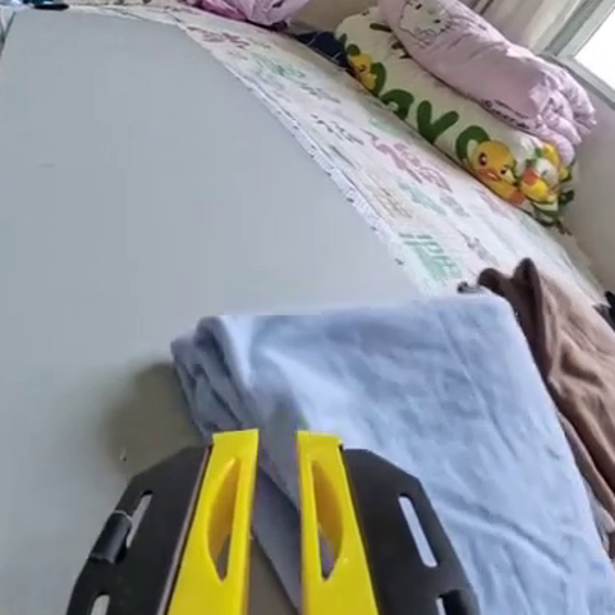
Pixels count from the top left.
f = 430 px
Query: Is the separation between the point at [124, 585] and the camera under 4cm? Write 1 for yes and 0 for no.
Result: 0
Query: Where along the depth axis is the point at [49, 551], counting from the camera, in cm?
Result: 14.6cm
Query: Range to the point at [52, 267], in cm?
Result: 26.8cm
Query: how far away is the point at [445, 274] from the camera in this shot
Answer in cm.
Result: 56.4cm
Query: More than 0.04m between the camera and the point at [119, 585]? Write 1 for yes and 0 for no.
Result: 1
